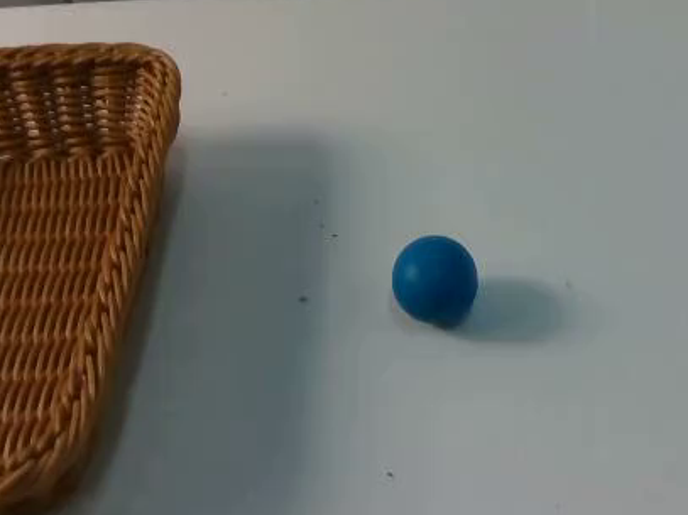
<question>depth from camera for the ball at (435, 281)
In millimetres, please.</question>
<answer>464 millimeters</answer>
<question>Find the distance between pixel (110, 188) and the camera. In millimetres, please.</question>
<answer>577 millimeters</answer>
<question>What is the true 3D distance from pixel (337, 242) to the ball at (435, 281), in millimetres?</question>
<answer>89 millimeters</answer>
